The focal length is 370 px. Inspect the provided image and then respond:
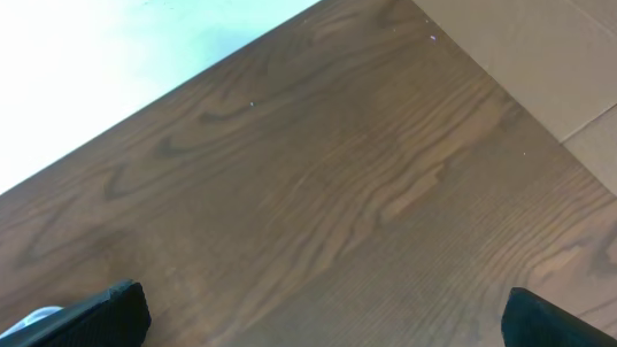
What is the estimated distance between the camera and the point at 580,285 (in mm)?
455

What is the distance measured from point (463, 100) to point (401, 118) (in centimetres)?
9.9

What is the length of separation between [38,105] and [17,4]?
0.427 ft

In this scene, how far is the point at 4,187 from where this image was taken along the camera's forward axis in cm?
54.3

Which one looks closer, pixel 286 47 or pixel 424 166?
pixel 424 166

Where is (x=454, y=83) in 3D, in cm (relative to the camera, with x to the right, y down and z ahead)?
(22.2, -13.7, 55.9)

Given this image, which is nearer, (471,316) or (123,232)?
(471,316)

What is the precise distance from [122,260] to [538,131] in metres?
0.606

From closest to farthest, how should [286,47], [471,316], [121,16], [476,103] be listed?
[471,316], [121,16], [476,103], [286,47]

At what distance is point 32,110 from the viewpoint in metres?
0.526

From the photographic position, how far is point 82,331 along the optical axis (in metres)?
0.076

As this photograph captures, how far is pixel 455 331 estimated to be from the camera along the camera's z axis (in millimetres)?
446

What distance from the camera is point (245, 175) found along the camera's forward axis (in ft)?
1.735

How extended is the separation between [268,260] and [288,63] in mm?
302

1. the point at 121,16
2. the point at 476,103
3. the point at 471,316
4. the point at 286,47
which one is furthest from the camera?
the point at 286,47

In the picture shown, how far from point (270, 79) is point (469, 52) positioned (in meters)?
0.313

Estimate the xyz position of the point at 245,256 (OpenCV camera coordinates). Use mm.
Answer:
(-82, 110, 491)

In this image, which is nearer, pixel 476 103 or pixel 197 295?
pixel 197 295

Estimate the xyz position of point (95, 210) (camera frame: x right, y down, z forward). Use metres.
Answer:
(-0.295, 0.052, 0.524)

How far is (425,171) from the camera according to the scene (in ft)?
1.693

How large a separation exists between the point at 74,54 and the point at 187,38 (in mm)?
151

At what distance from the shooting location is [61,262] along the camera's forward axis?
50.2cm

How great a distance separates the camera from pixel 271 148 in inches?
21.27
